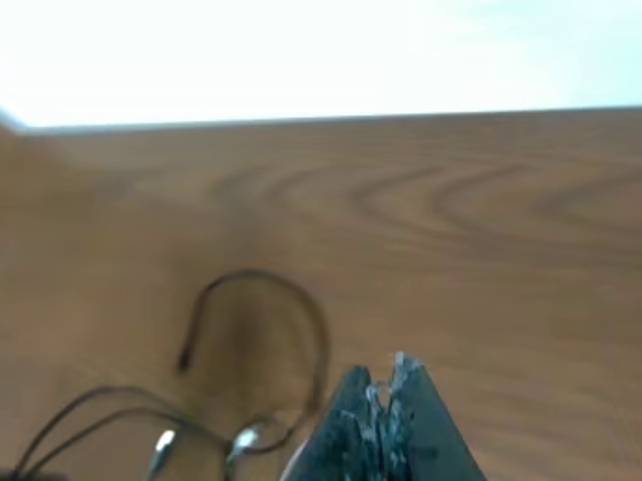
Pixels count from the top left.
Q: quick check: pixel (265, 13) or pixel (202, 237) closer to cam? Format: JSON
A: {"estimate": "pixel (265, 13)"}
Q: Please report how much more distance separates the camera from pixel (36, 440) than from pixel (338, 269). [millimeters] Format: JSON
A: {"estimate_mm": 115}
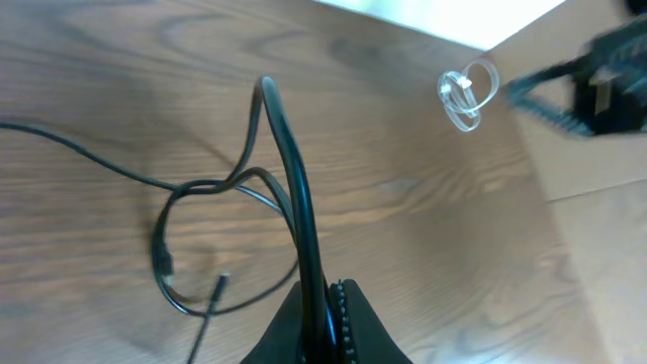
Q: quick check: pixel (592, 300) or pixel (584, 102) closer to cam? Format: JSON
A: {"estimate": "pixel (584, 102)"}
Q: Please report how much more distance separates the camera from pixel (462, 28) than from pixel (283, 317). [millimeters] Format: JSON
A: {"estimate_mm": 641}
